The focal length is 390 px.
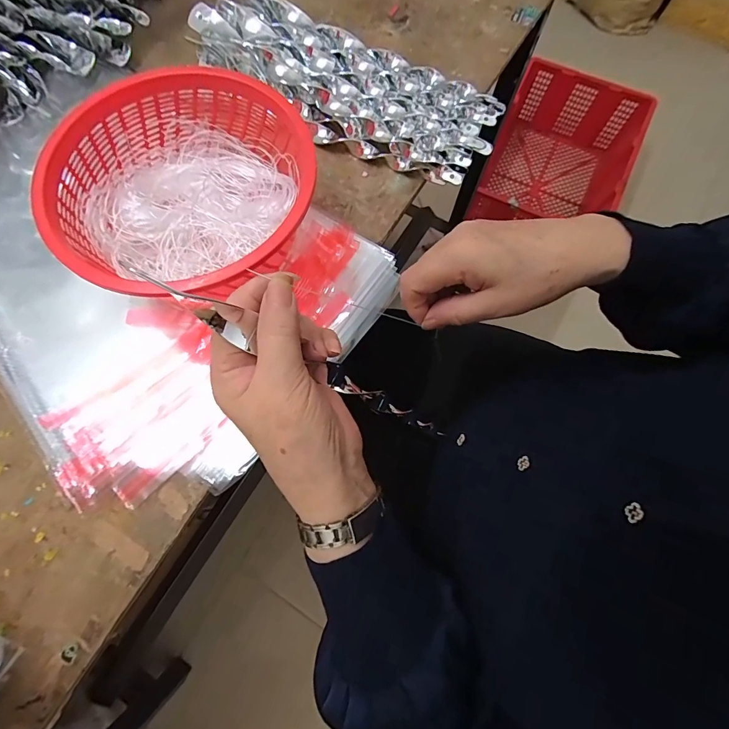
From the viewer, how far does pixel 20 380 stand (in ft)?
0.947

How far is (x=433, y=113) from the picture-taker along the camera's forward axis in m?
0.365

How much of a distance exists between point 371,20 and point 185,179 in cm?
29.1

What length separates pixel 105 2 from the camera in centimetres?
39.3

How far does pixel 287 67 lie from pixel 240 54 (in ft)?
0.180

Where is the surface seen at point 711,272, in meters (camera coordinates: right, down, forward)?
(0.231, -0.062, 0.267)

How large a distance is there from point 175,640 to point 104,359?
3.150 feet

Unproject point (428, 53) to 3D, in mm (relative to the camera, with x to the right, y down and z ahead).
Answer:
(66, -327, 403)

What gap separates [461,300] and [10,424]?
14.00 inches

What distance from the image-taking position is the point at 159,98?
287 millimetres

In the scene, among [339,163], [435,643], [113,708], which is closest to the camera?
[435,643]

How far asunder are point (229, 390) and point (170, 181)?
0.210m

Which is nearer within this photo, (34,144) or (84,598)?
(84,598)

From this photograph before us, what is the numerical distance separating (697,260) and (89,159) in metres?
0.436

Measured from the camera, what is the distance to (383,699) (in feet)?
0.686

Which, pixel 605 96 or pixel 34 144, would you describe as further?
pixel 605 96

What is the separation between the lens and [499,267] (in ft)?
0.820

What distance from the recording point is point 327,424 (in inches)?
8.10

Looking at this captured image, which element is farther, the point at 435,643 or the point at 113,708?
the point at 113,708

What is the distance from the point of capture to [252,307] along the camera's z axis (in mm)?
208

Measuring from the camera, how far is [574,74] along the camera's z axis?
1.106 meters

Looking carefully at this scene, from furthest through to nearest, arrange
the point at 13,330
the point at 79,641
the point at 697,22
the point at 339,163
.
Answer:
the point at 697,22, the point at 339,163, the point at 13,330, the point at 79,641

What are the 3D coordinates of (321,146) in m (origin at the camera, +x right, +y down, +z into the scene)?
(-0.042, -0.208, 0.364)
